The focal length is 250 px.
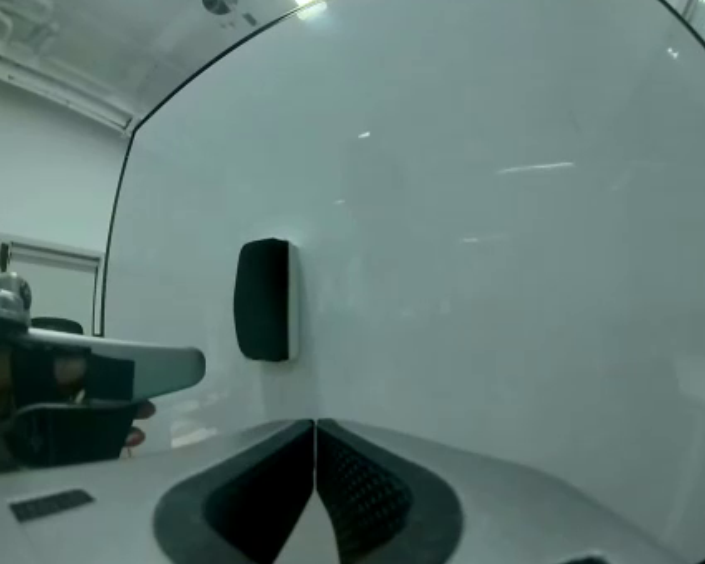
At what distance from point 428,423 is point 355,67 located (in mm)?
370

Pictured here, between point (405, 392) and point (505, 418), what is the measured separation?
0.254ft

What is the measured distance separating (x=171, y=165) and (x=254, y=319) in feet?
1.170

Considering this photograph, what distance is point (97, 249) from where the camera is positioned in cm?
129.0

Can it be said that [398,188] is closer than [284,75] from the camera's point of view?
Yes

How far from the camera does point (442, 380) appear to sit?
17.8 centimetres

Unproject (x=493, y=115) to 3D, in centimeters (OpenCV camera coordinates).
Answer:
(13.0, -14.8, 19.3)

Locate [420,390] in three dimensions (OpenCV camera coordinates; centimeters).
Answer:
(5.3, 8.2, 18.1)

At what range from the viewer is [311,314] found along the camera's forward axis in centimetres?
21.9

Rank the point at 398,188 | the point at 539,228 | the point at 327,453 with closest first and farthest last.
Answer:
the point at 327,453 → the point at 539,228 → the point at 398,188

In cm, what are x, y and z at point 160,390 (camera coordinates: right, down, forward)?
(-9.0, 5.2, 9.1)

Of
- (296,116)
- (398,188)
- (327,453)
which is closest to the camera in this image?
(327,453)

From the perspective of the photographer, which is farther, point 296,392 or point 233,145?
point 233,145

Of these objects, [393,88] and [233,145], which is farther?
[233,145]

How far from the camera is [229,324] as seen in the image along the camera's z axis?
0.248m

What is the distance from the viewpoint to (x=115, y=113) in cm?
113.8

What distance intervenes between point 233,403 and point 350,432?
0.209 meters

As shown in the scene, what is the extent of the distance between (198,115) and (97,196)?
6.385 ft

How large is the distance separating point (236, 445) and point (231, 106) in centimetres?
43.2

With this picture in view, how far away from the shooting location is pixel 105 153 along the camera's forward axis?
131.0cm

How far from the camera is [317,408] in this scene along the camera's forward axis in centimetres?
20.3

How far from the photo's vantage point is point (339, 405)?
198 millimetres

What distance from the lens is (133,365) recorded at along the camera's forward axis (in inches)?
3.27
